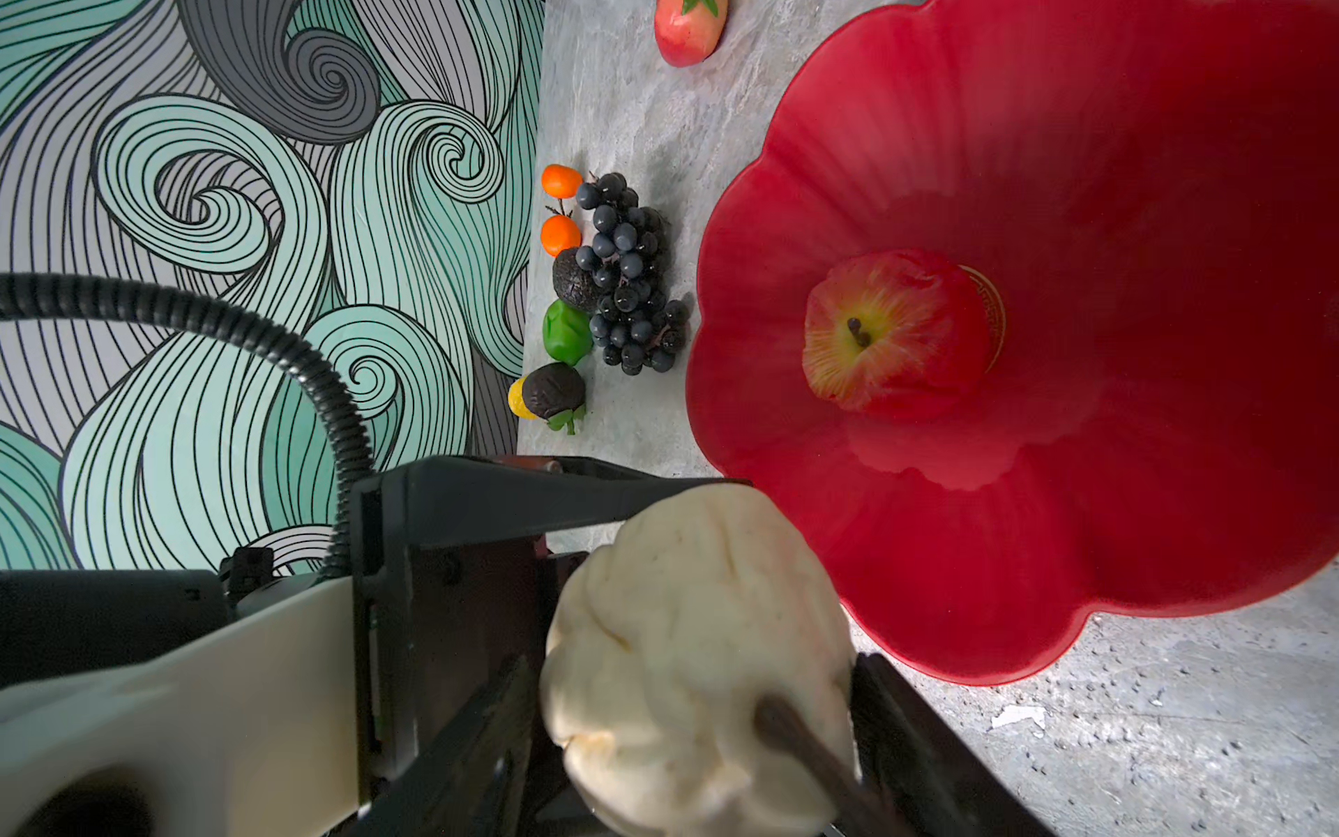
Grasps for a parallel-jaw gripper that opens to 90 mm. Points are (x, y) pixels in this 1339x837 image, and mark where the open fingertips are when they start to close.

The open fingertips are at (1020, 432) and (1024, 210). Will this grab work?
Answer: No

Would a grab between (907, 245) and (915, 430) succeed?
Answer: Yes

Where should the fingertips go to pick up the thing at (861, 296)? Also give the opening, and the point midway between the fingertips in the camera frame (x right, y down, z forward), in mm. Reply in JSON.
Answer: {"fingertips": [[863, 439], [943, 228]], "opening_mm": 87, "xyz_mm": [94, -30, 203]}

